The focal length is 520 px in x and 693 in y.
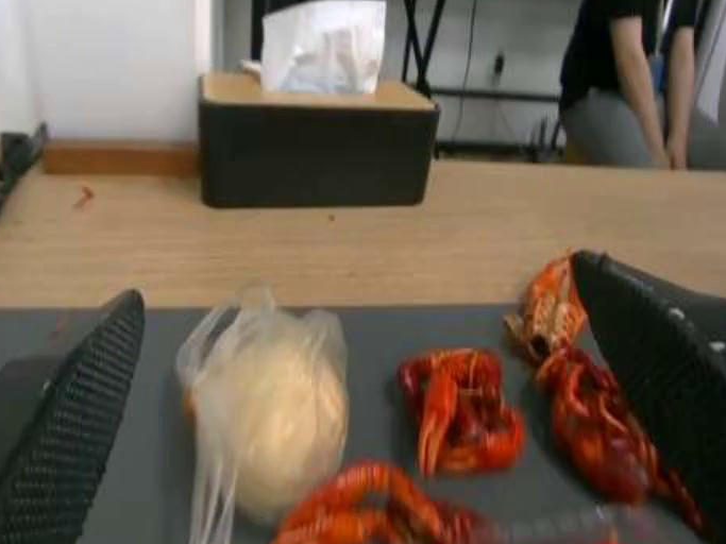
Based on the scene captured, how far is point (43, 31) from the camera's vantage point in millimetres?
550

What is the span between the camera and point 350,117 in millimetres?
563

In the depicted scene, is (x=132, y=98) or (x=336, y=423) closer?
(x=336, y=423)

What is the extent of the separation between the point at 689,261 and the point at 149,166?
0.577 m

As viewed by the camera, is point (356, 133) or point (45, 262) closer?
point (45, 262)

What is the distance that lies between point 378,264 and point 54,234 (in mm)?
289

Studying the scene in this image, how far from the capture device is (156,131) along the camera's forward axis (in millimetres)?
597

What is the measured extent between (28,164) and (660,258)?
655 millimetres

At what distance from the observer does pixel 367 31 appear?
1.963 feet

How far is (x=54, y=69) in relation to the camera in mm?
559

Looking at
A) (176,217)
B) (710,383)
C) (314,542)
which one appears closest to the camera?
(710,383)

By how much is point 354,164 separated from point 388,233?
10.4 centimetres

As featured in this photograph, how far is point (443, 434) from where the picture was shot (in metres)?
0.270

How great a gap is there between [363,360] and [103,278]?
219mm

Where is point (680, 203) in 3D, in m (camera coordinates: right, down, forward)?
(0.388, -0.064, 0.677)

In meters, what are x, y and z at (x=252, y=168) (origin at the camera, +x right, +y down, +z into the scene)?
(-0.117, -0.082, 0.539)

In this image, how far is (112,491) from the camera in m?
0.242

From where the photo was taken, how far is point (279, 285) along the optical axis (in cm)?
41.2

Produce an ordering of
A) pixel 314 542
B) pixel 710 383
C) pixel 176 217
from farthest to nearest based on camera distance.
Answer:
pixel 176 217 > pixel 314 542 > pixel 710 383

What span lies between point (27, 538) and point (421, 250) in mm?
434

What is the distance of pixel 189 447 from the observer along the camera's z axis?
0.878ft

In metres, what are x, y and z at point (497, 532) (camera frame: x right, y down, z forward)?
(0.059, 0.086, 0.239)

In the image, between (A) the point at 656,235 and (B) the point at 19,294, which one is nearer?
(B) the point at 19,294
